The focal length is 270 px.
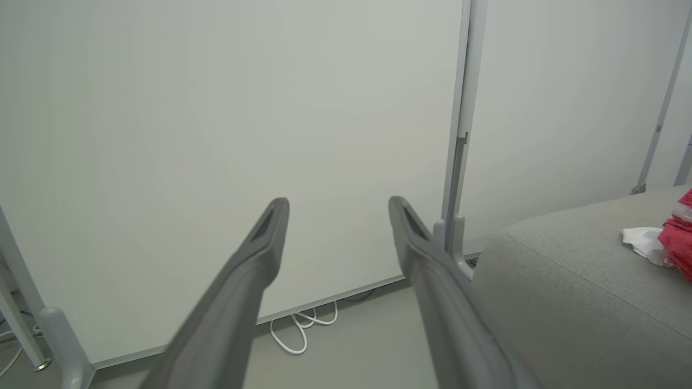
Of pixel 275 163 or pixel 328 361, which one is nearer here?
pixel 275 163

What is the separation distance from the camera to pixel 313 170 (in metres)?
0.616

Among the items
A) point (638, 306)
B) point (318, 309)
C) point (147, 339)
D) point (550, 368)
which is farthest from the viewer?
point (318, 309)

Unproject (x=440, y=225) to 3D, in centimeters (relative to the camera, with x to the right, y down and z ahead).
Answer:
(29.4, 12.2, 81.9)

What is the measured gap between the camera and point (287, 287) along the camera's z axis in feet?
2.242

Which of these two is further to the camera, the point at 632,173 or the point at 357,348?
the point at 632,173

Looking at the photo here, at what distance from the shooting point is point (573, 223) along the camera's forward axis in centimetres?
52.9

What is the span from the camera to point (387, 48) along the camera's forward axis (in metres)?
0.596

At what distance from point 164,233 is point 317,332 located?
469 millimetres

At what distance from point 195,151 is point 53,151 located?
8.91 inches

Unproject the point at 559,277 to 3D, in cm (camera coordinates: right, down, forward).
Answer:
(35.9, 15.6, 43.4)

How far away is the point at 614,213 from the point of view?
1.801ft

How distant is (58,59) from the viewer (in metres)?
0.397

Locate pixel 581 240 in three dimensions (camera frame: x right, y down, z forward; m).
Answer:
(0.431, 0.101, 0.468)

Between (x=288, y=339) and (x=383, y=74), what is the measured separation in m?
0.723

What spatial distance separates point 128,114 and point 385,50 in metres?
0.525

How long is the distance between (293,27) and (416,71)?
30.2cm

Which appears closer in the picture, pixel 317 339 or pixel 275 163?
pixel 275 163

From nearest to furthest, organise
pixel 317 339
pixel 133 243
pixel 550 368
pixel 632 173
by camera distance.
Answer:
pixel 550 368, pixel 133 243, pixel 317 339, pixel 632 173

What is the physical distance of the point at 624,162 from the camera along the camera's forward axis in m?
1.138

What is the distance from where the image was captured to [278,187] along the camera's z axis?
1.959 ft

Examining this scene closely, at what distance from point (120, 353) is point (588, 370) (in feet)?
2.973

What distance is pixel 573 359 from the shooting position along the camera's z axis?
0.397 metres
